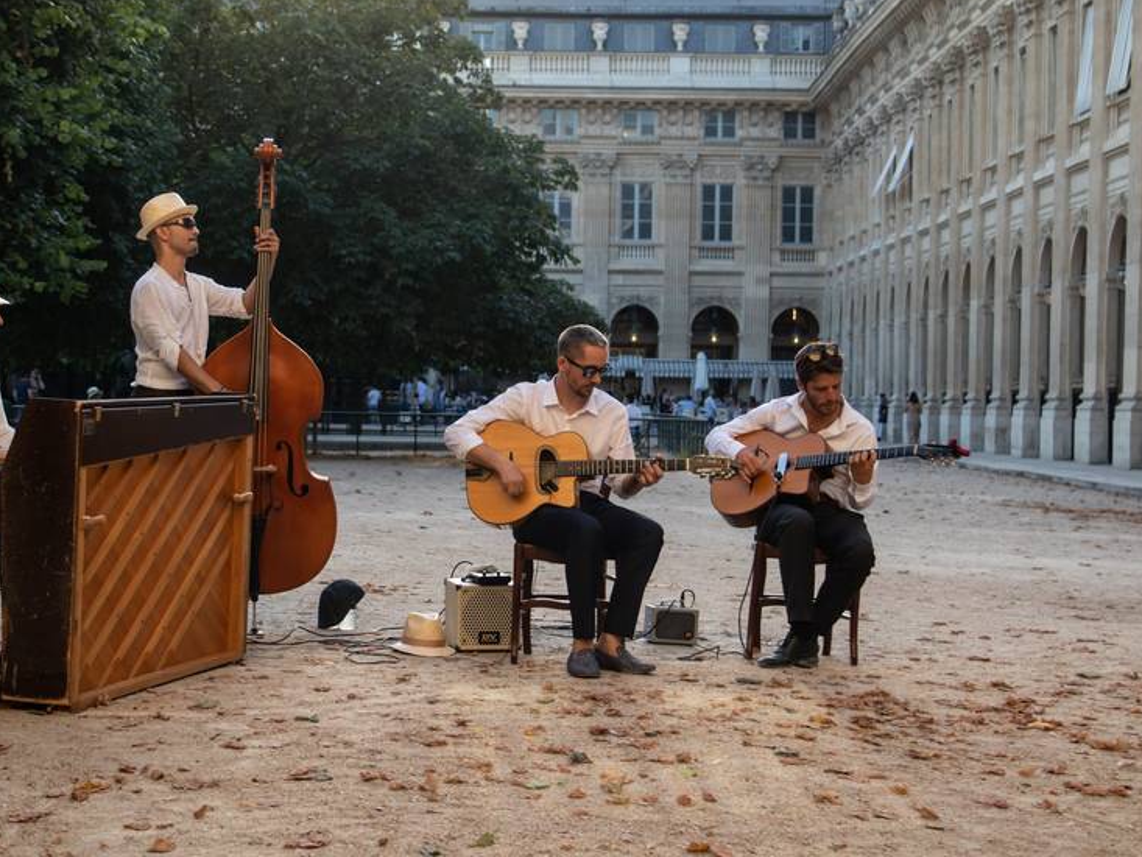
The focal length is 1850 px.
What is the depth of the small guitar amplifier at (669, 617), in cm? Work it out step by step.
Edge pixels: (642, 617), (699, 617)
Actual size: about 27.8 cm
Size in the image = 699 - 642 = 57 px
Depth = focal length * actual size / size in the image = 1850 * 27.8 / 57 = 902.3 cm
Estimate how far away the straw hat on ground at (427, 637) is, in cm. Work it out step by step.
Edge pixels: (392, 648), (453, 649)
Actual size: about 28.8 cm
Size in the image = sqrt((453 - 392)^2 + (649 - 648)^2) = 61 px
Depth = focal length * actual size / size in the image = 1850 * 28.8 / 61 = 873.4 cm
